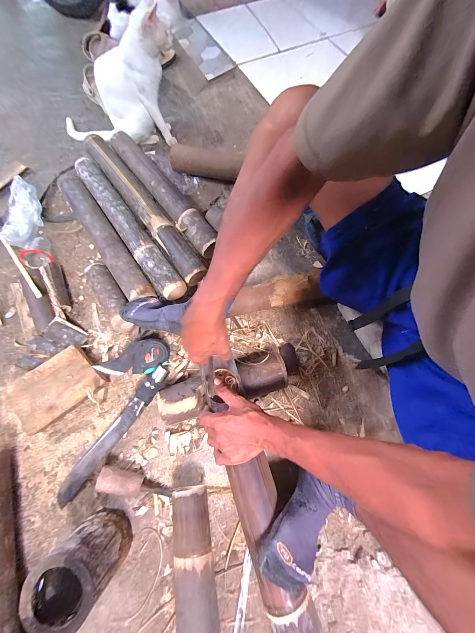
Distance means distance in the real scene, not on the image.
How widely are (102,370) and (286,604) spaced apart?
52.1 cm

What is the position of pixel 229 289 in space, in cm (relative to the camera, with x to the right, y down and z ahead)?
(-1.1, -3.7, 34.6)

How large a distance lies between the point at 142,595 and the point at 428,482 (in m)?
0.527

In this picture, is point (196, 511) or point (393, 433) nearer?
point (196, 511)

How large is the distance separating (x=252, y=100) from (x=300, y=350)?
35.31 inches

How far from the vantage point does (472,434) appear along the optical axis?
0.992 ft

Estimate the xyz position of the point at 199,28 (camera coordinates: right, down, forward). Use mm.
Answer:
(-156, -1175, 1025)

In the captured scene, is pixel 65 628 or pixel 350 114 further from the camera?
pixel 65 628

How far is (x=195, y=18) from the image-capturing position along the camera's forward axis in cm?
104.9

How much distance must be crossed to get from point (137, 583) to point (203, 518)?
17.4cm

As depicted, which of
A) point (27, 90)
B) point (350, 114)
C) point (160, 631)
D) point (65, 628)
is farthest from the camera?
point (27, 90)

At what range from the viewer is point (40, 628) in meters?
0.332

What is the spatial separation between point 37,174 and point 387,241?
1.026 m

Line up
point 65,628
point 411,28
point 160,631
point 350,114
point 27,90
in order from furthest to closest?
point 27,90, point 160,631, point 65,628, point 350,114, point 411,28

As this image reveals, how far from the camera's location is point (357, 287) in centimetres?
46.1

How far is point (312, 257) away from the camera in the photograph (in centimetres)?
70.5

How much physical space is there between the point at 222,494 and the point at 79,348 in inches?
17.10

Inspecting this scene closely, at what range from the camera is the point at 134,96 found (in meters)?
0.750

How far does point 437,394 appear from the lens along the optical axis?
0.358 meters

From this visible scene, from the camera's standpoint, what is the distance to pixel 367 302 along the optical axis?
0.460 metres

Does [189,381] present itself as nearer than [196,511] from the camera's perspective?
No

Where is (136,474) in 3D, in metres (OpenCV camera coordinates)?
(-0.202, 0.316, 0.504)

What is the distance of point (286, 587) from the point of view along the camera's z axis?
374 millimetres
